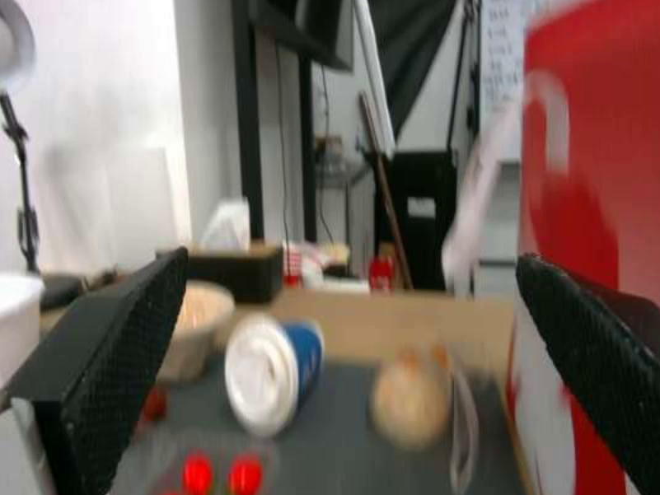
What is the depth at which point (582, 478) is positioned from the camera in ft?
0.741

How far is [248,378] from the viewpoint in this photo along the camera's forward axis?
0.425m

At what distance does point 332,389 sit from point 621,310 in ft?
1.416

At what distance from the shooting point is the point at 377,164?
2671mm

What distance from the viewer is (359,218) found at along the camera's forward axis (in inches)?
87.40

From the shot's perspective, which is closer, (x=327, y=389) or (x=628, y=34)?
(x=628, y=34)

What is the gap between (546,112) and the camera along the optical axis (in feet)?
0.795

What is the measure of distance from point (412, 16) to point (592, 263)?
1.170 m

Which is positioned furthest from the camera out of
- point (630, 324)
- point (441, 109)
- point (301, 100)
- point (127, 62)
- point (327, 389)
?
point (441, 109)

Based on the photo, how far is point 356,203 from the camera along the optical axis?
2080 millimetres

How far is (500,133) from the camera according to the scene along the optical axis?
24.3 centimetres

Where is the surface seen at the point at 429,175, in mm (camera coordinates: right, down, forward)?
(663, -362, 2688)

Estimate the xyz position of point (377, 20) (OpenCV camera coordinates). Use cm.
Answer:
(14.3, -51.2, 119.9)

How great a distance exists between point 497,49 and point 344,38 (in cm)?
127.7

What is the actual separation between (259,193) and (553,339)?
35.49 inches

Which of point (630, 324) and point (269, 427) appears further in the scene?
point (269, 427)

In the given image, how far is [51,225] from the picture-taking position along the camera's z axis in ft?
3.066
